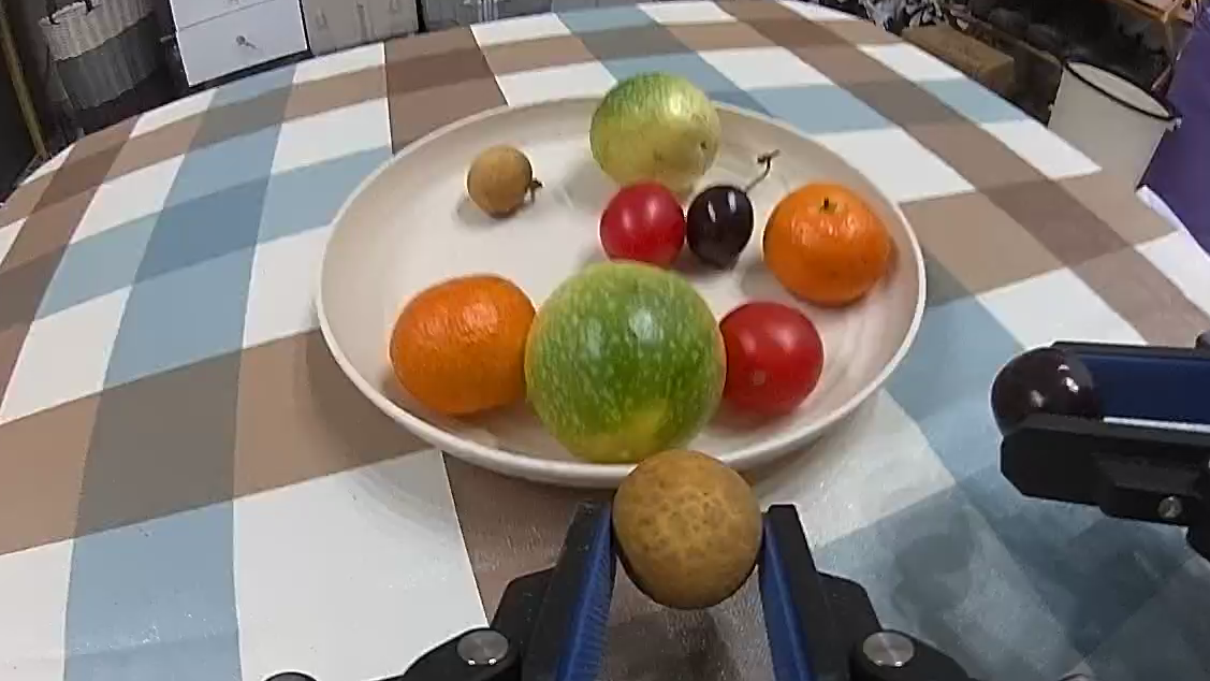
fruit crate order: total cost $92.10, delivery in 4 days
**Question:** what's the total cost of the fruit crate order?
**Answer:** the total cost is $92.10.

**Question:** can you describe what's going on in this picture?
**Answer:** a gripper is holding a small round tan fruit in front of a plate of colorful produce on a checkered tablecloth. another gripper on the right is holding something dark and shiny. there's some furniture and clutter in the background.

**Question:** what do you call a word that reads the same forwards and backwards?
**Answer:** a palindrome

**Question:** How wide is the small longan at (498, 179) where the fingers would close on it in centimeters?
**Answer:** About 3.4 cm, judging by the image.

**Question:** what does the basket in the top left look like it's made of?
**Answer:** it looks like it's made of woven wicker.

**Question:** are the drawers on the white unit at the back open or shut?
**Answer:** they look shut

